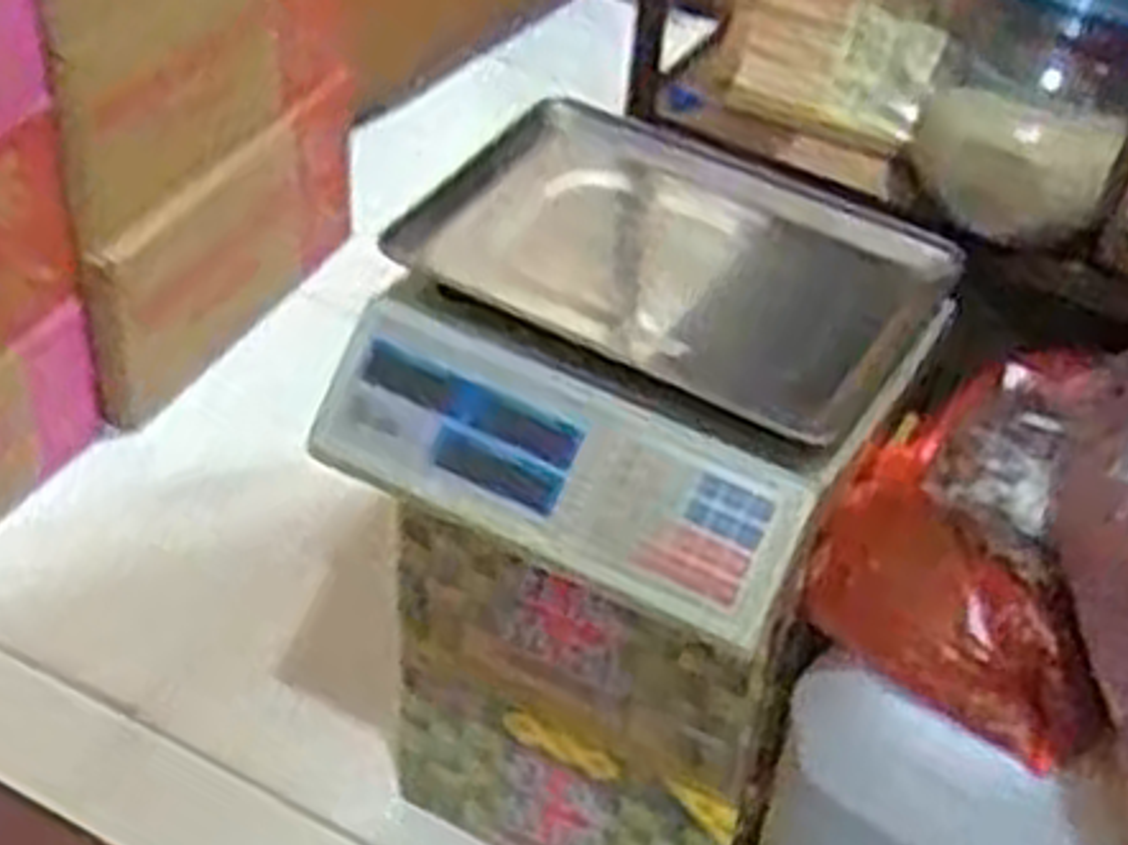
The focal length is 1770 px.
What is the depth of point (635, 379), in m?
1.151
